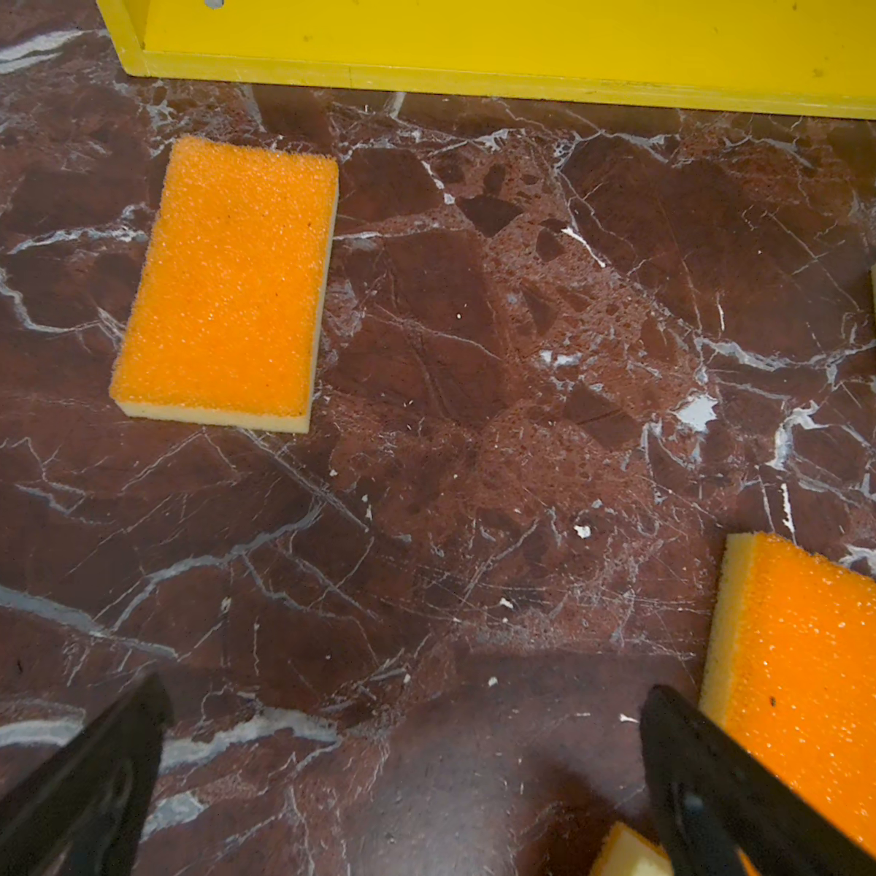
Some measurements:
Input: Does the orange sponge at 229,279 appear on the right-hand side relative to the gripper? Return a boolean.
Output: false
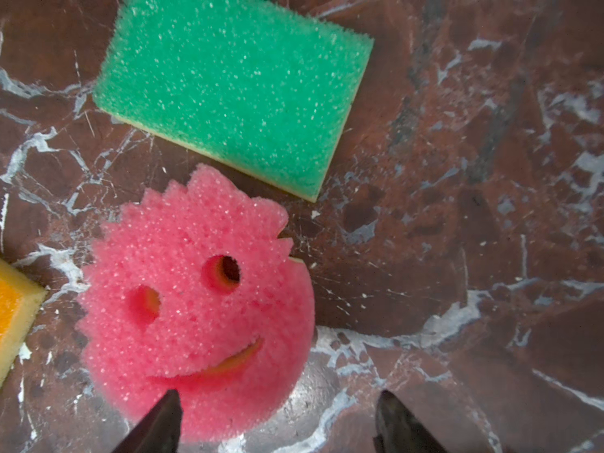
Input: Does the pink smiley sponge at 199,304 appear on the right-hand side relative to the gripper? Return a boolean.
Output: false
